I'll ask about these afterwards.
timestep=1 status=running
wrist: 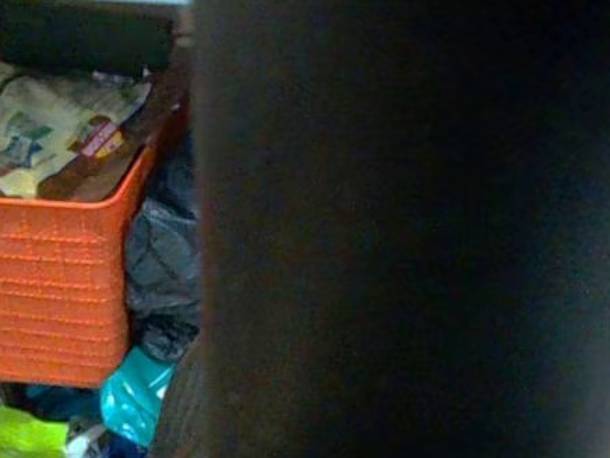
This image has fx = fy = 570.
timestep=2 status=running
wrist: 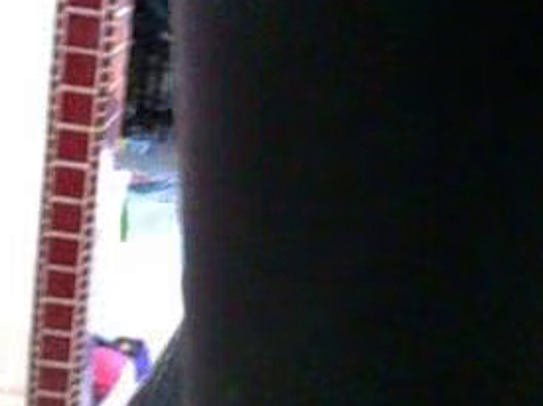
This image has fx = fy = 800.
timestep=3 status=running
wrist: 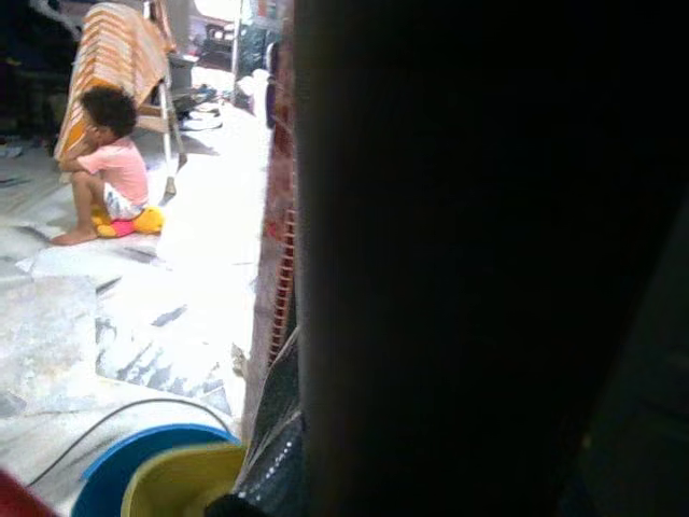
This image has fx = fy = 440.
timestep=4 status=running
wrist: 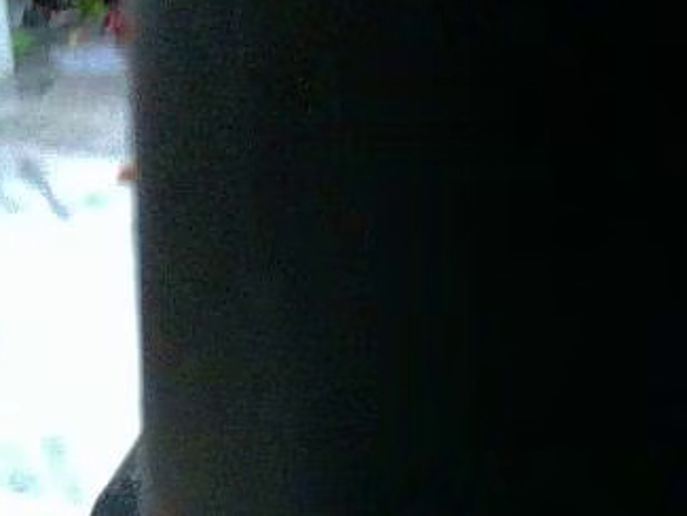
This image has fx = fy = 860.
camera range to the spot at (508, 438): 0.059 metres
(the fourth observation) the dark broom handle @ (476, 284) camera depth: 0.053 metres
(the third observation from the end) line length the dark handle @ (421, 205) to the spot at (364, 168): 0.005 metres
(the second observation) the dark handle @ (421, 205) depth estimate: 0.064 metres
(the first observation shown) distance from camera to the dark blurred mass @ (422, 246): 0.065 metres
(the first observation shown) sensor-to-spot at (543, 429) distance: 0.068 metres
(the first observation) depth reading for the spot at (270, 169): 0.063 metres
